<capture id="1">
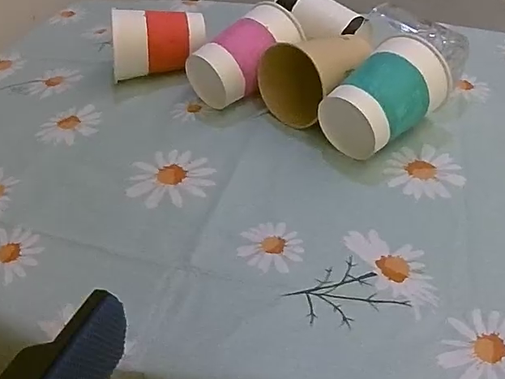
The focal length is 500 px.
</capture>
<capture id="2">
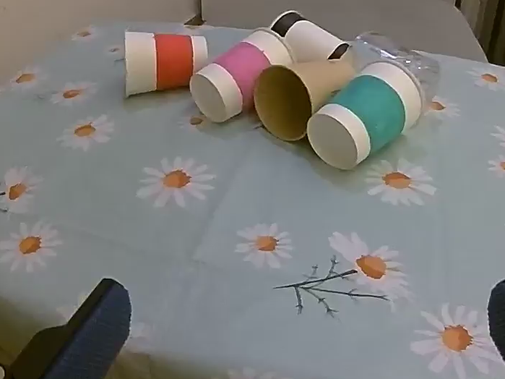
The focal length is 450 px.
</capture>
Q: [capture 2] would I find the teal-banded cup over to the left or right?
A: right
